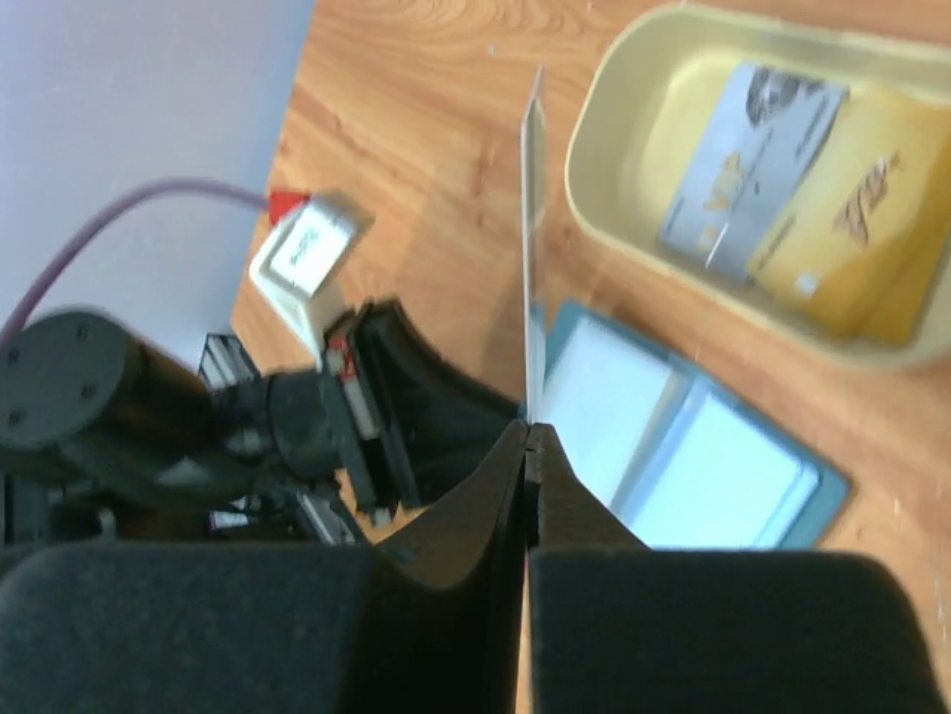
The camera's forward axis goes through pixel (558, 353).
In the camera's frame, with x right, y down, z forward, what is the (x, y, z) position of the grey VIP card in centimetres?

9.1, -10.0, 27.2

